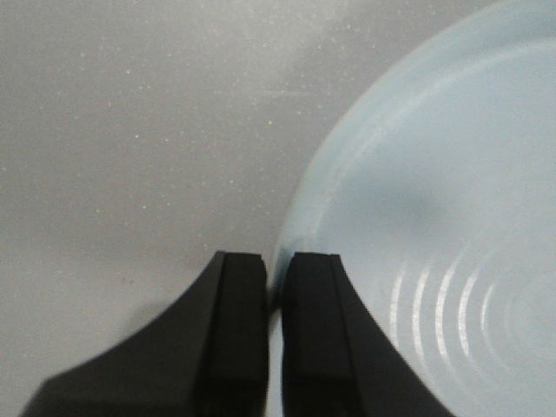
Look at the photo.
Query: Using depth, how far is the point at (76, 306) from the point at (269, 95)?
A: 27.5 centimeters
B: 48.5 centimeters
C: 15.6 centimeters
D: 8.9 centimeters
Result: D
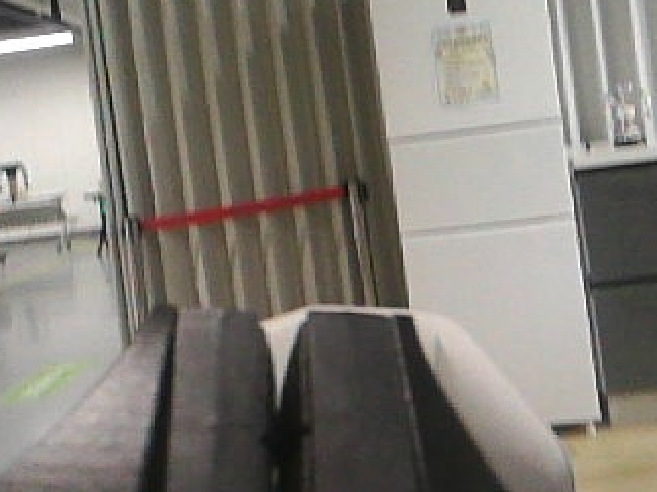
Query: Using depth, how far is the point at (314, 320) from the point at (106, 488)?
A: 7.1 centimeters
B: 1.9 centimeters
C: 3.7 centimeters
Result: C
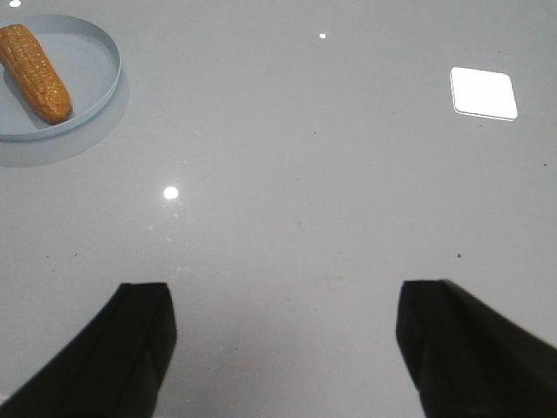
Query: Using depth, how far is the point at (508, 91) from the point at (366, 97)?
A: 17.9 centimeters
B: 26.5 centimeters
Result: A
